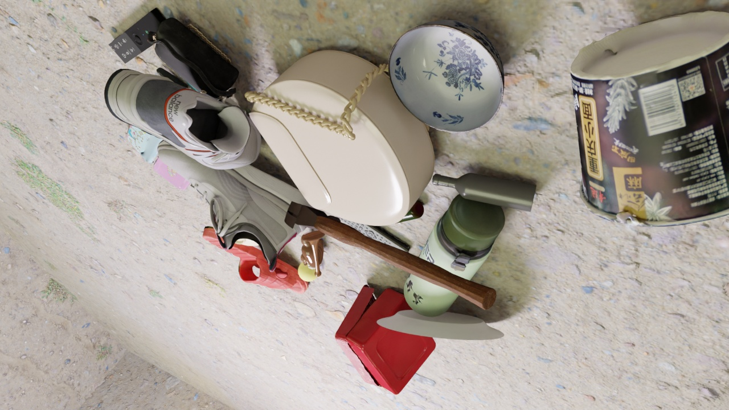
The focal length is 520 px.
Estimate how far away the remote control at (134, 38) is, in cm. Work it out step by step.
Edges: (117, 54), (164, 17)
Real size across the line of sight ≈ 8.5 cm
Size in the image = √((164 − 117)² + (54 − 17)²) = 60 px
Depth = focal length × real size ÷ size in the image = 520 × 8.5 ÷ 60 = 73.7 cm
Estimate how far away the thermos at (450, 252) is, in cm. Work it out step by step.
Edges: (482, 202), (423, 315)
Real size across the line of sight ≈ 16.7 cm
Size in the image = √((482 − 423)² + (315 − 202)²) = 127 px
Depth = focal length × real size ÷ size in the image = 520 × 16.7 ÷ 127 = 68.4 cm
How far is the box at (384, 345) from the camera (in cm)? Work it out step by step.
Edges: (349, 309), (421, 366)
Real size across the line of sight ≈ 16.1 cm
Size in the image = √((421 − 349)² + (366 − 309)²) = 92 px
Depth = focal length × real size ÷ size in the image = 520 × 16.1 ÷ 92 = 91.0 cm
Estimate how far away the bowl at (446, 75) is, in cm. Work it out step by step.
Edges: (389, 74), (503, 74)
Real size across the line of sight ≈ 10.7 cm
Size in the image = 503 − 389 = 114 px
Depth = focal length × real size ÷ size in the image = 520 × 10.7 ÷ 114 = 48.8 cm
